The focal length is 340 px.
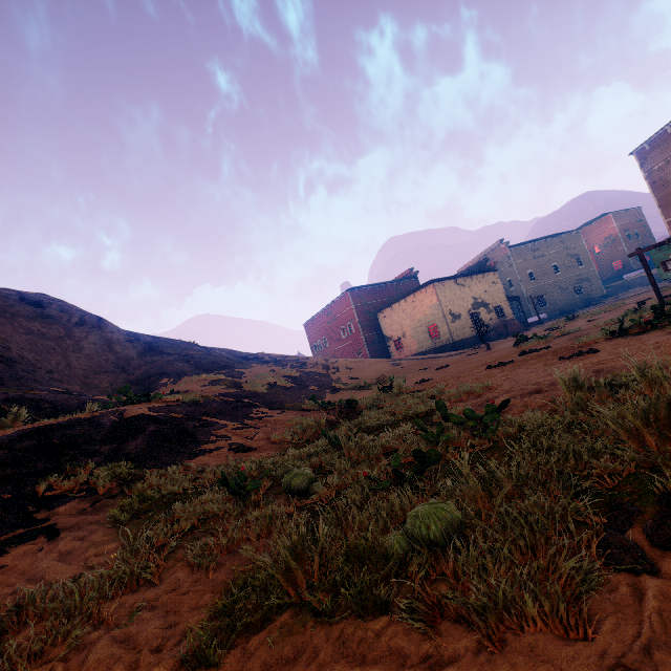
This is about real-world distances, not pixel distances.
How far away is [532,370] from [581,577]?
21.2 ft

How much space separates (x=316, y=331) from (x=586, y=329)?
4207 centimetres

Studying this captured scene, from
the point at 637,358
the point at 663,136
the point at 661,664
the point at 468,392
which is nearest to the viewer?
the point at 661,664

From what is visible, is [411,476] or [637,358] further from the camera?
[637,358]

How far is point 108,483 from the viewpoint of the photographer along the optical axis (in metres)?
4.39

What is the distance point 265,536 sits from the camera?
2758 millimetres

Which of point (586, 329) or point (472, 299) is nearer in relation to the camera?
point (586, 329)

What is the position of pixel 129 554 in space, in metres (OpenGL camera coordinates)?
(-1.62, -1.71, -2.63)

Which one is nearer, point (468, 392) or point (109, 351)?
point (468, 392)

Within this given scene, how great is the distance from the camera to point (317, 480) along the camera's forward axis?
11.6 ft

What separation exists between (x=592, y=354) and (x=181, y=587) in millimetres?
7642

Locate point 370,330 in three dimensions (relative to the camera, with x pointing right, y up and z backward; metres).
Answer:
(4.43, 0.59, -42.28)

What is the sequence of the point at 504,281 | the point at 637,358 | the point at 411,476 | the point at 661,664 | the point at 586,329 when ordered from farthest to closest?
the point at 504,281 > the point at 586,329 > the point at 637,358 > the point at 411,476 > the point at 661,664

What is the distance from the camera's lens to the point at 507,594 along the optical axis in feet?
3.99

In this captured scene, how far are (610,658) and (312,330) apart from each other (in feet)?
173

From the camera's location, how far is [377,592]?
1571 millimetres

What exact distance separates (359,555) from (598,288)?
59919 millimetres

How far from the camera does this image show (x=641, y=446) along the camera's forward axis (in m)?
2.08

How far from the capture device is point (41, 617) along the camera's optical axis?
222 cm

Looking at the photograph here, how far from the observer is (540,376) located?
238 inches

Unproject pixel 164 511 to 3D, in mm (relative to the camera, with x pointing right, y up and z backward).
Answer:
(-1887, -1933, -3693)

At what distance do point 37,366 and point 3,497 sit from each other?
1143 cm

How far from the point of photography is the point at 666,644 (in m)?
1.03
